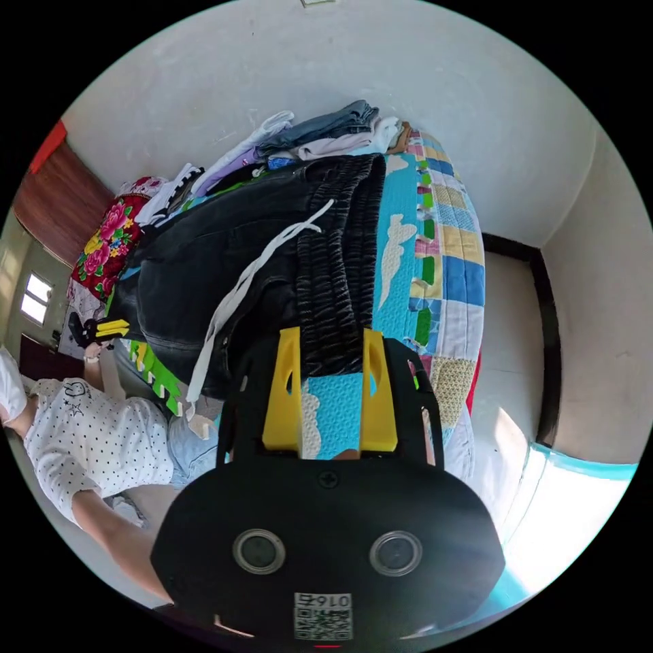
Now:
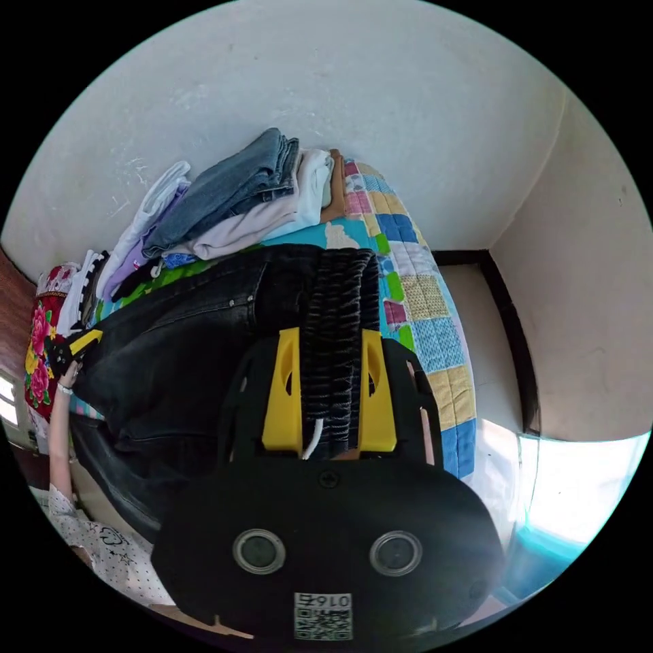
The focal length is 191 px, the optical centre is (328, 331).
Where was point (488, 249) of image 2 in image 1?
[539, 249]
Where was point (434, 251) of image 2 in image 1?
[486, 230]
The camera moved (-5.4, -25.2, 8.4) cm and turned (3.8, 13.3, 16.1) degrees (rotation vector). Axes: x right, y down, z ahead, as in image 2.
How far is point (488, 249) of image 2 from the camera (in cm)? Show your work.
Match in image 1: (539, 249)
Lens distortion: too large to triangulate
Depth by eye ~ 84.3 cm
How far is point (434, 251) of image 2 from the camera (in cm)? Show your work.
Match in image 1: (486, 230)
Lens distortion: too large to triangulate
Depth by eye ~ 88.5 cm
